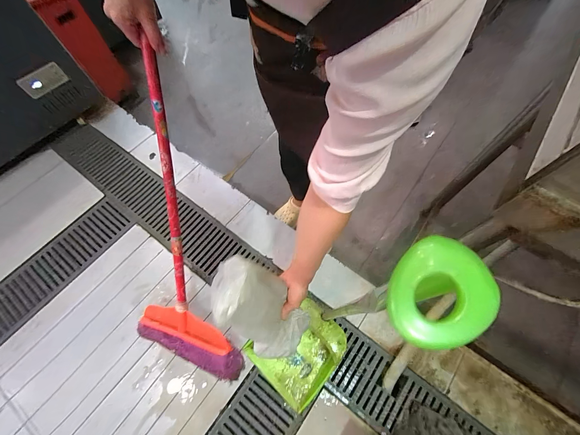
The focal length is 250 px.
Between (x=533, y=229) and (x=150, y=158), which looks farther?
(x=150, y=158)

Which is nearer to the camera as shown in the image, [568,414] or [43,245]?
[568,414]

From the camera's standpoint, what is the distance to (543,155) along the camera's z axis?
37.9 centimetres

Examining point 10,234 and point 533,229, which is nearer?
point 533,229

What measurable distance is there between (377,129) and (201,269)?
829 mm

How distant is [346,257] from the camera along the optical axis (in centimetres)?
122.7

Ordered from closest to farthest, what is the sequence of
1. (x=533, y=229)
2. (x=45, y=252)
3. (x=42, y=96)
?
(x=533, y=229) → (x=45, y=252) → (x=42, y=96)

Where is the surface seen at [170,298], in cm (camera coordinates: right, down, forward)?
(-41.1, 28.0, 86.9)

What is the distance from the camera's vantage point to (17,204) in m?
1.014

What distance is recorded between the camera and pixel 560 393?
0.836m

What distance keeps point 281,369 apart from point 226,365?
26.3cm

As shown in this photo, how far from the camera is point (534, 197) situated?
34.6cm

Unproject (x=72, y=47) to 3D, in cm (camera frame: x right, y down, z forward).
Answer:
(-97.3, -76.0, 112.8)

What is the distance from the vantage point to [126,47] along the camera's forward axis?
1414 millimetres

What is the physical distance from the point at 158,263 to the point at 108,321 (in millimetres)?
234

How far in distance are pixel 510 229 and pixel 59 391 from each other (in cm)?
123.0

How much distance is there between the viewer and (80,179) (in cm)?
115.7

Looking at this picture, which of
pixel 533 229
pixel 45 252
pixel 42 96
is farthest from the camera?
pixel 42 96

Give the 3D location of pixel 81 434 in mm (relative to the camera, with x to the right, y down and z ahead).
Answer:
(-601, 625, 725)

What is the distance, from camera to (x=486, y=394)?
0.759 m

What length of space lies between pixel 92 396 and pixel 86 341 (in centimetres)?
16.5

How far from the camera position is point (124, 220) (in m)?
1.000

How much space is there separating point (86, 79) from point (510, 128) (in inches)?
67.80
